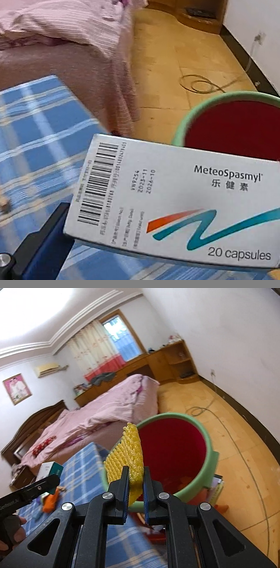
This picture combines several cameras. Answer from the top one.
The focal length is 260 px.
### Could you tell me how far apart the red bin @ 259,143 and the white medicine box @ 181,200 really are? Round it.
13 inches

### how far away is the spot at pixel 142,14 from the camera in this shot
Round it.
103 inches

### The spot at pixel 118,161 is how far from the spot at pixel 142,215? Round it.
1 inch

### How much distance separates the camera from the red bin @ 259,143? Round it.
15 inches

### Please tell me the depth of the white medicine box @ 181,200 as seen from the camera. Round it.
4 inches

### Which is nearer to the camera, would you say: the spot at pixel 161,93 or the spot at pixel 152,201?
The spot at pixel 152,201

